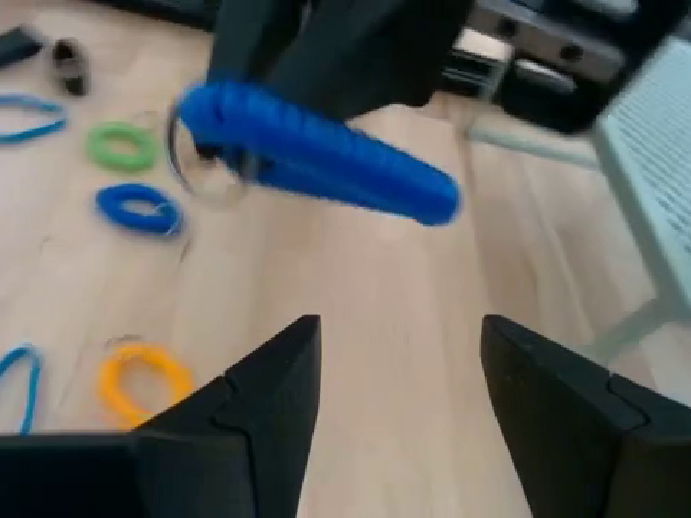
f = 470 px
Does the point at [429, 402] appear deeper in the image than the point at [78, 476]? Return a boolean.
true

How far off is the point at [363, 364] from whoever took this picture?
32.0cm

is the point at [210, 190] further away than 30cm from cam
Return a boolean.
true

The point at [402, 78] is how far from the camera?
14.1cm

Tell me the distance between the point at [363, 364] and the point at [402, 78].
21.9cm

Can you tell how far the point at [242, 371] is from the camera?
7.4cm

